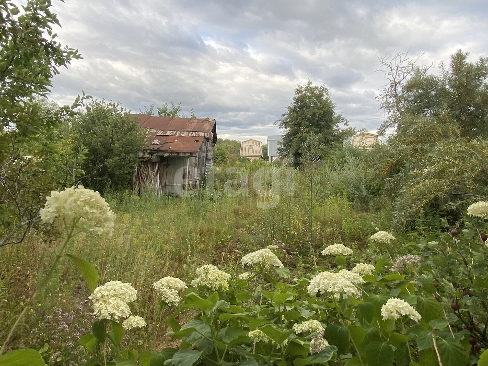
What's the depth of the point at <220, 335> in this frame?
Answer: 33 inches
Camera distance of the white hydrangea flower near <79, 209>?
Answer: 32 inches
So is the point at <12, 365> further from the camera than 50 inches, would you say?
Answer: No
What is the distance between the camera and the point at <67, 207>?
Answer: 32 inches
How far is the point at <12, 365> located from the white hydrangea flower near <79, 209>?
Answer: 12 inches
